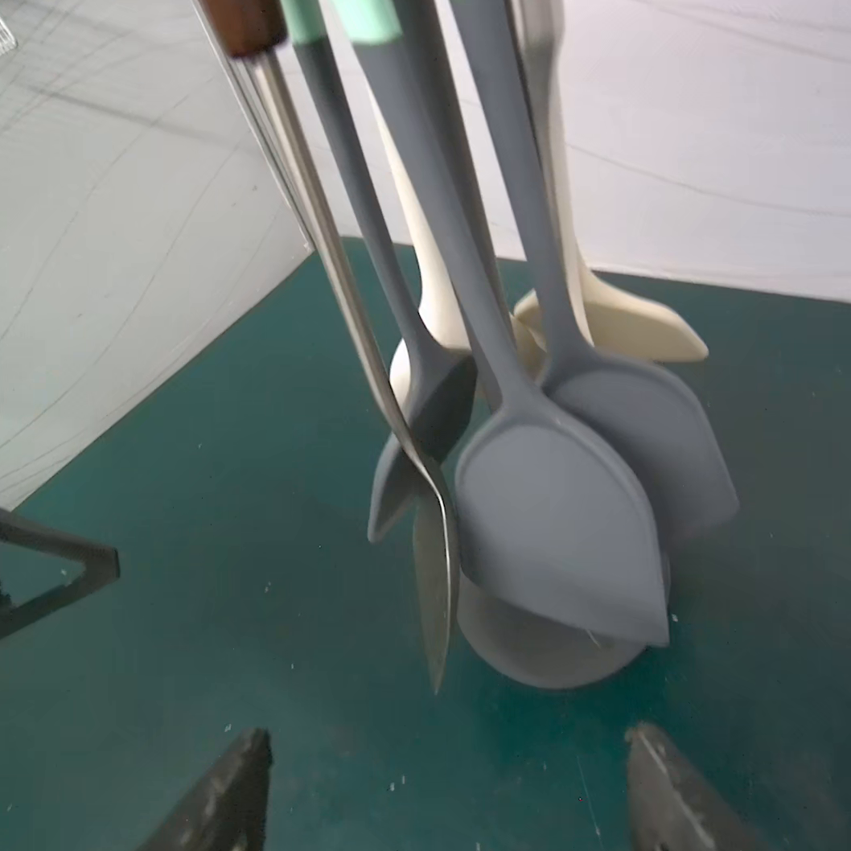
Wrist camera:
**Question:** What distance is the spatula at pixel (558, 523) from the robot's fingertips in inches? Leave out the unit.
**Answer:** 5.5

